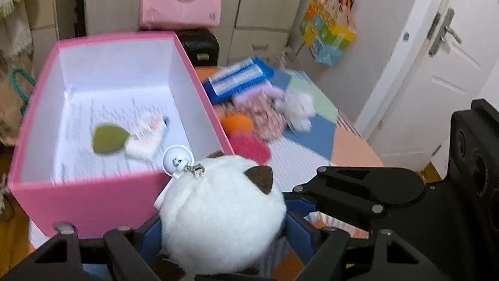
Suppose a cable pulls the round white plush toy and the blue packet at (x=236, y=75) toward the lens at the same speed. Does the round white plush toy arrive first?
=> Yes
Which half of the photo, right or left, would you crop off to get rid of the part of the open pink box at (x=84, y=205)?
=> Left
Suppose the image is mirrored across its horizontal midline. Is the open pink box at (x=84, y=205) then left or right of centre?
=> Left
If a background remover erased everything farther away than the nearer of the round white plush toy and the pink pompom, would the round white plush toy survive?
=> Yes
